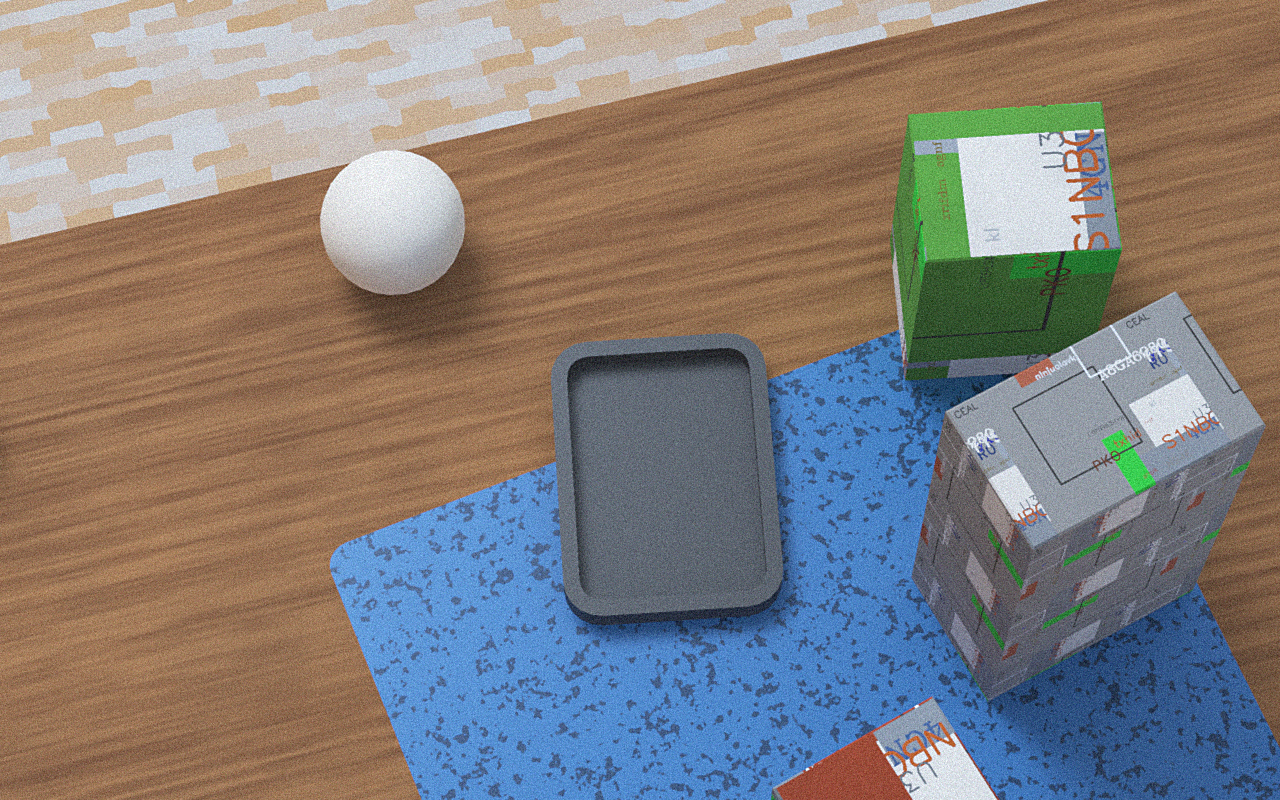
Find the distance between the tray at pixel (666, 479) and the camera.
approximately 131cm
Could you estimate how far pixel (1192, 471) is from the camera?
approximately 114cm
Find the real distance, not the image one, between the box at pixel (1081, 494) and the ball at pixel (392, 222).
approximately 31cm
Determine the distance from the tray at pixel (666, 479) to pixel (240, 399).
approximately 17cm
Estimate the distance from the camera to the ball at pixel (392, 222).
approximately 130cm
